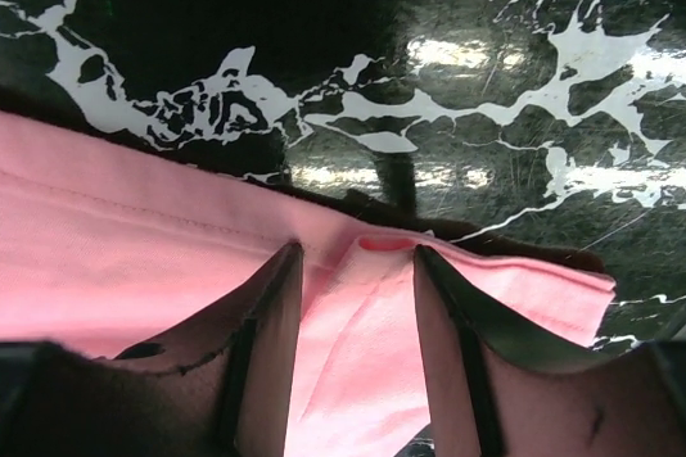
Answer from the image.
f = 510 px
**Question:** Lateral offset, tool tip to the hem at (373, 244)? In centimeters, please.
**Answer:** 0.5 centimetres to the right

